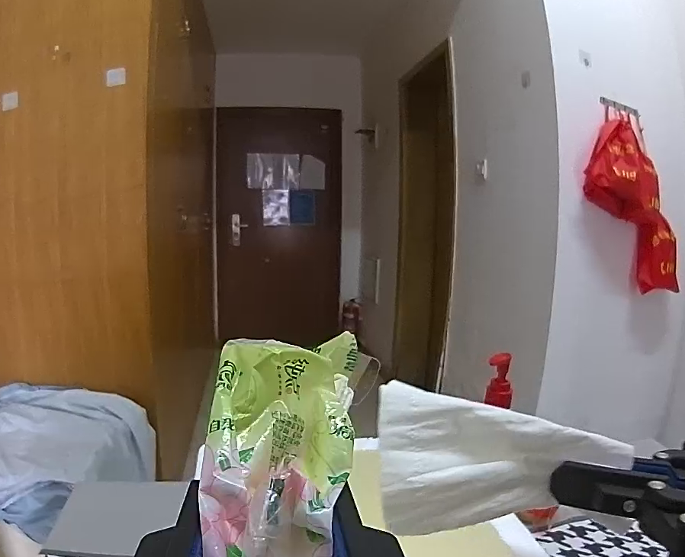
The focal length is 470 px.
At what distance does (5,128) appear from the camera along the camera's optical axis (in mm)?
1148

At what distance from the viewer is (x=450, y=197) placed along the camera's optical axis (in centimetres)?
231.0

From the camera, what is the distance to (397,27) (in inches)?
113.49

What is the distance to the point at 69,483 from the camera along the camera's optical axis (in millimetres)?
845

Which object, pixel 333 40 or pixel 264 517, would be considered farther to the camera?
pixel 333 40

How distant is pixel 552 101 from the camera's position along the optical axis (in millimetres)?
1401

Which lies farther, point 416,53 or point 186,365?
point 416,53

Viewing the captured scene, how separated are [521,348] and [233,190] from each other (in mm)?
2822

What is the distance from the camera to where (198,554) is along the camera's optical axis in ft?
0.263

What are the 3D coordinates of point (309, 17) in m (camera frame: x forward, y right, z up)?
(3.012, -0.157, 1.892)

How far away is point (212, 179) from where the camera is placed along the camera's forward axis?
146.20 inches

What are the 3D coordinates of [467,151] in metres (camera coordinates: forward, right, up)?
(2.052, 0.579, 0.591)

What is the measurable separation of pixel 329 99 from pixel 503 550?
4022 millimetres

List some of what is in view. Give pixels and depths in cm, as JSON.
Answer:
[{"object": "cloth", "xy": [469, 465], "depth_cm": 17.9}]

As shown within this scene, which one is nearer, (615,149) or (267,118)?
(615,149)

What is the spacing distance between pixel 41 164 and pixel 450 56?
1858 mm

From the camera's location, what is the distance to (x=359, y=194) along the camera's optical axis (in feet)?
13.055

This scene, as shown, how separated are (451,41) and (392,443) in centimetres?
236.1
